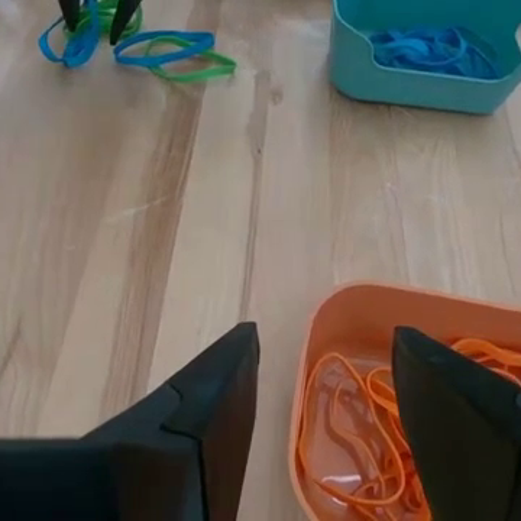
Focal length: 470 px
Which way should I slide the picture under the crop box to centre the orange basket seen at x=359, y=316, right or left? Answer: Left.
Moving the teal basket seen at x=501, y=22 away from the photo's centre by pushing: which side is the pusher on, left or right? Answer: Left.
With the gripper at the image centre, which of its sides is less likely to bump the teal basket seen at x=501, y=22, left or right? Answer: Left.
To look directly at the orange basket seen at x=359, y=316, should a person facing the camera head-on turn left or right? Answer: Left.
